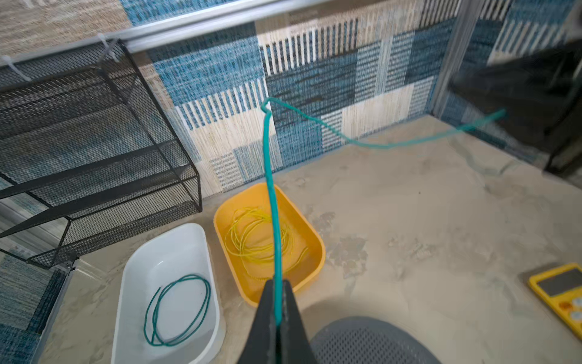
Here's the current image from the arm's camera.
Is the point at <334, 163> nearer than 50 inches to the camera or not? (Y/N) Y.
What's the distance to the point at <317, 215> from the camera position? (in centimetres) About 48.9 centimetres.
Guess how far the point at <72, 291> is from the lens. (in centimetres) About 46.4 centimetres.
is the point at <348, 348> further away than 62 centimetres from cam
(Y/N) N.
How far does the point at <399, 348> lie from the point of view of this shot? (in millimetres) About 253 millimetres.
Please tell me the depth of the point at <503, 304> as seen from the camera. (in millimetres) About 318 millimetres.
